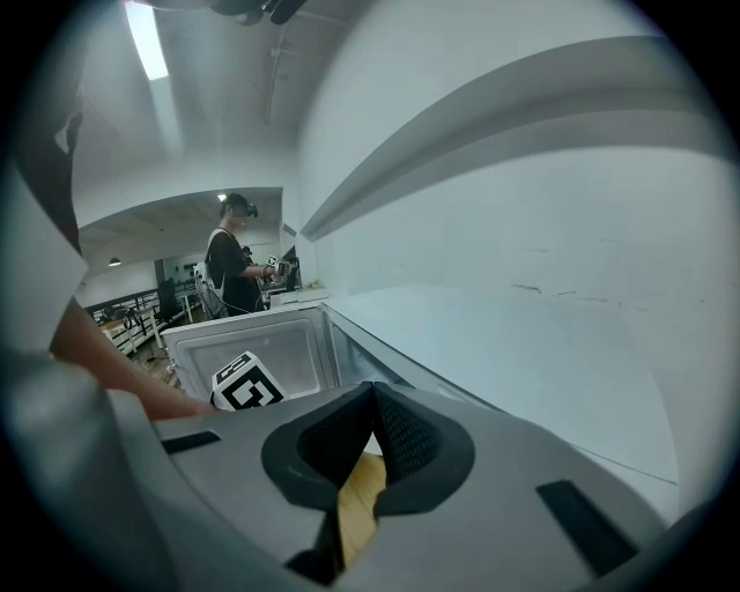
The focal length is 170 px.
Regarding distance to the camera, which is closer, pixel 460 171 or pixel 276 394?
pixel 276 394

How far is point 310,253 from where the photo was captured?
2.183m

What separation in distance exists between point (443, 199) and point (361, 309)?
511 mm

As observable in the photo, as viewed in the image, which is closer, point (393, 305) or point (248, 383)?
point (248, 383)

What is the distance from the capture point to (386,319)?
0.233m

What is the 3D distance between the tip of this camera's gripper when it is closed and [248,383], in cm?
13.9

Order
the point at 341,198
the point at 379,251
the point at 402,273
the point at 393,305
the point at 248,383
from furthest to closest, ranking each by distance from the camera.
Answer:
1. the point at 341,198
2. the point at 379,251
3. the point at 402,273
4. the point at 393,305
5. the point at 248,383

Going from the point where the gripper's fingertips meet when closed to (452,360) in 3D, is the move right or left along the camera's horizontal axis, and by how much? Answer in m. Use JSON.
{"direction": "right", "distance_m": 0.073}

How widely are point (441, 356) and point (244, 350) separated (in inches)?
13.95

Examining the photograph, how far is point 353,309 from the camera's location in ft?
0.964

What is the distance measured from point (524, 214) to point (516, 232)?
53 millimetres

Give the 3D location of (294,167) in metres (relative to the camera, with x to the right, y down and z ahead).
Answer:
(-1.059, -1.775, 1.926)

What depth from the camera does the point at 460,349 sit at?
14.4 centimetres

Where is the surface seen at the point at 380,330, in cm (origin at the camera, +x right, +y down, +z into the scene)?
(1.0, 3.8, 20.1)

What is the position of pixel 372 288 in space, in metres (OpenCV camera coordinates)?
(0.003, -0.056, 1.053)

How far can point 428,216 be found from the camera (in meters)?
0.610

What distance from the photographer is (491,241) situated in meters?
0.429

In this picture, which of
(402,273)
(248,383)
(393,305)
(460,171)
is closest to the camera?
(248,383)

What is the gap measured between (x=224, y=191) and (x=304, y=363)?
264.7cm

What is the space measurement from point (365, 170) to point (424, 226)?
15.76 inches

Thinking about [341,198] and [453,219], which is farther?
[341,198]

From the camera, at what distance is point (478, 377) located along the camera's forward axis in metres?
0.105

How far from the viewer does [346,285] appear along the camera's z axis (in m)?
1.402

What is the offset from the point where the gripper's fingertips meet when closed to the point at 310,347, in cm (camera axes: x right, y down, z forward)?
(-11.7, 4.7, 22.6)

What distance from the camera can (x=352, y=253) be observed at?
3.992 ft

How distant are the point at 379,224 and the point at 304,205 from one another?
1234 mm

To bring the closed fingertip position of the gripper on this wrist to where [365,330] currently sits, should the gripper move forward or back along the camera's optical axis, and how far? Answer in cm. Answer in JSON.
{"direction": "forward", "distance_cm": 9.9}
